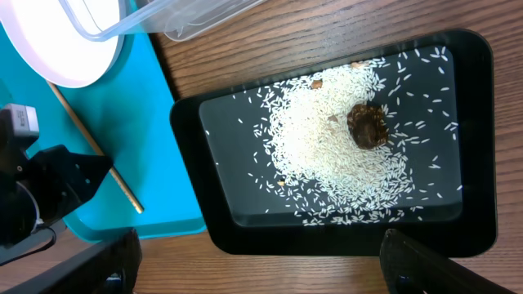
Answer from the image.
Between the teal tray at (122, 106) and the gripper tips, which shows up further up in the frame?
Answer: the teal tray at (122, 106)
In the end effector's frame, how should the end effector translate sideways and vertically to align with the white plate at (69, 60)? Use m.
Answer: left: 0.244 m and up: 0.032 m
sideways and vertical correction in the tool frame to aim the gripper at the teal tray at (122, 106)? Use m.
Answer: left: 0.177 m and down: 0.024 m
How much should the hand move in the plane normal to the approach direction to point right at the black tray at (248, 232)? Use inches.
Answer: left: 0.6 in and down: 6.5 in
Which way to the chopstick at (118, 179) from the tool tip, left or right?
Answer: left
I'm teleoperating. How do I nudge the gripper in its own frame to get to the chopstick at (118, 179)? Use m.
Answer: left: 0.204 m, down: 0.131 m and forward: 0.254 m
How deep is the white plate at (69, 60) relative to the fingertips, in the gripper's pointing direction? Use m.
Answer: approx. 0.277 m
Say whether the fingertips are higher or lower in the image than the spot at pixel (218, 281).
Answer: higher
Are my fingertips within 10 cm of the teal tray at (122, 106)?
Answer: no
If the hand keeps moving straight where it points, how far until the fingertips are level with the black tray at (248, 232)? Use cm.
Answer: approx. 18.6 cm
